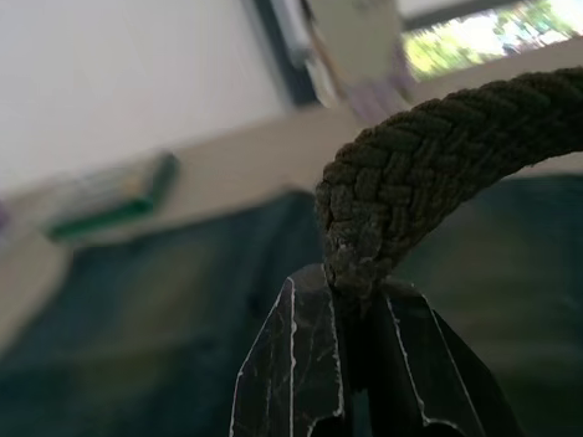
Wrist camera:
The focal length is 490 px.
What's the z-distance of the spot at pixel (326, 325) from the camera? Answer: It's 7.2 centimeters away.
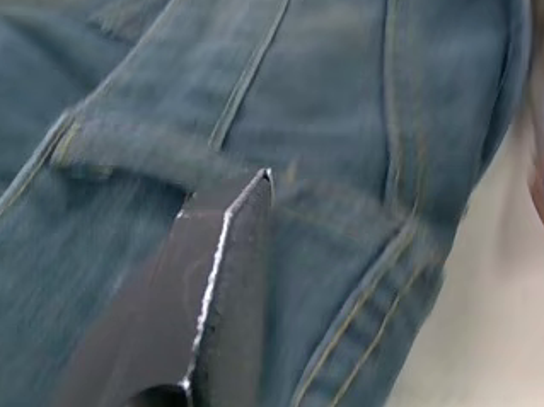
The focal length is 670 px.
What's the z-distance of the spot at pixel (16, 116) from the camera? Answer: It's 22.0 centimeters away.
